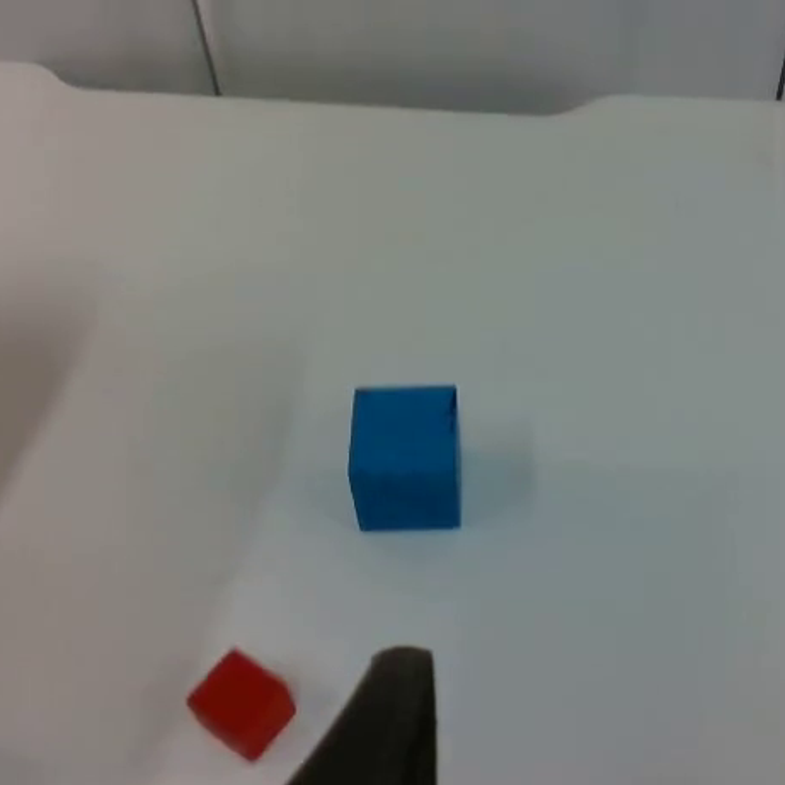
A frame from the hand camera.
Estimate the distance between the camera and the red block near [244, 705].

42.2 centimeters

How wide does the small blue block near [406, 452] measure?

4.9 centimeters

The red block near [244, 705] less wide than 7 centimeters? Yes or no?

yes

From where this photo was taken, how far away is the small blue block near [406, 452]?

46.7 centimeters

